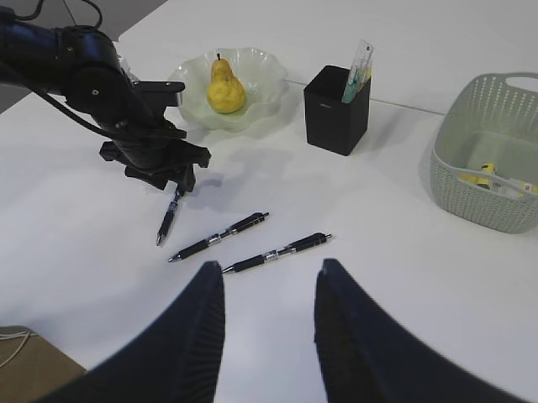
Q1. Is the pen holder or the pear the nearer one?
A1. The pen holder.

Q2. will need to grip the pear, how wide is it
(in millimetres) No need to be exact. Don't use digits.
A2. Fifty-nine millimetres.

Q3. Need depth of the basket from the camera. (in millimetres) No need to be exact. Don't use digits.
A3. Six hundred nineteen millimetres.

